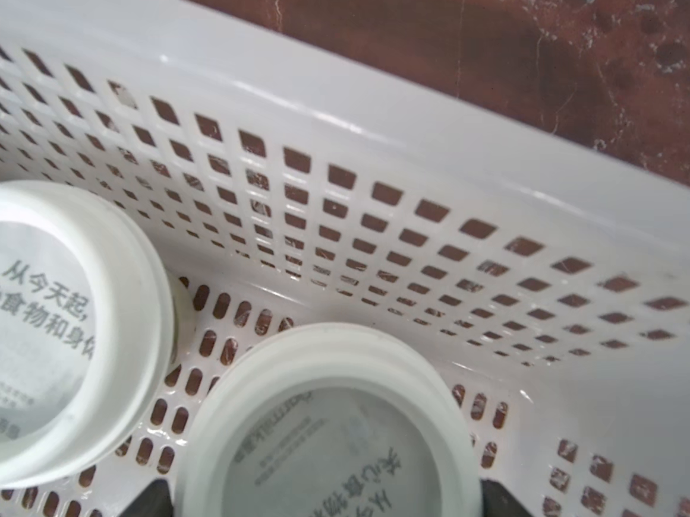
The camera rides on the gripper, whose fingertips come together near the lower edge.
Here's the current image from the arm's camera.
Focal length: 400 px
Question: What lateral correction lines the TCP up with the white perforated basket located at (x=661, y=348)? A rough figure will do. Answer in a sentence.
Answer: The off-center distance of the white perforated basket from the gripper centerline is 9 cm to the right.

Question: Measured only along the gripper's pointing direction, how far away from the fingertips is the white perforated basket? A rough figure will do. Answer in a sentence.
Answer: In the pointing direction, the distance still to close between the jaws and the white perforated basket is 2 cm.

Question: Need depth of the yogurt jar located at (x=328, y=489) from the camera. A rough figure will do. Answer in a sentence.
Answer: The yogurt jar located at (x=328, y=489) is at a depth of 8 cm.

